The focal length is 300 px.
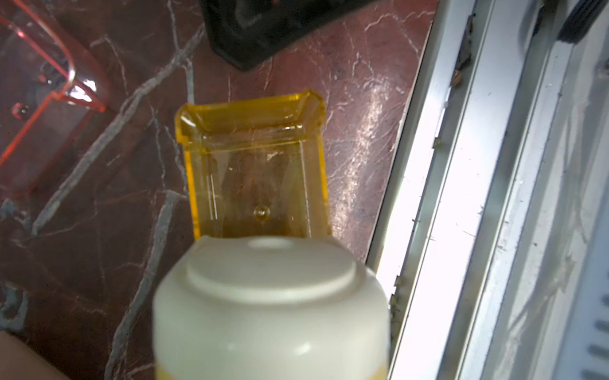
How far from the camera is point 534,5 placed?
0.15m

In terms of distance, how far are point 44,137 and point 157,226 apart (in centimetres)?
5.9

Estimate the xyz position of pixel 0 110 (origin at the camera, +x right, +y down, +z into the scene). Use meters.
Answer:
(-0.127, -0.031, 0.108)

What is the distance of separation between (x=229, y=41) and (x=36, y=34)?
3.62 inches

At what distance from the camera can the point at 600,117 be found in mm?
150

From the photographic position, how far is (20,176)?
0.363 ft

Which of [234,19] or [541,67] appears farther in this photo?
[541,67]

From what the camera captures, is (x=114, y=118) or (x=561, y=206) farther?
(x=561, y=206)

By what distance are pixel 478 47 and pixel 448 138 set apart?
1.58 inches

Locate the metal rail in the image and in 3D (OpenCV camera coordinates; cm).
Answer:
[489, 197], at (8.2, 0.3, 14.6)

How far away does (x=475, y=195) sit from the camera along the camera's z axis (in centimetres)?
14.5

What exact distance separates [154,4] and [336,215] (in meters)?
0.12

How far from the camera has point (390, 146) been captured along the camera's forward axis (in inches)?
5.43

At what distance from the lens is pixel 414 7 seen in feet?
0.45

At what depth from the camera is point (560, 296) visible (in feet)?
0.49

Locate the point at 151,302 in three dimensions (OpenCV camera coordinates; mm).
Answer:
(-66, 45, 122)

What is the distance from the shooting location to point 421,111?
140 millimetres

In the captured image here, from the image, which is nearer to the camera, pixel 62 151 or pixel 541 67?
pixel 62 151

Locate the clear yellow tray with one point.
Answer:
[254, 165]
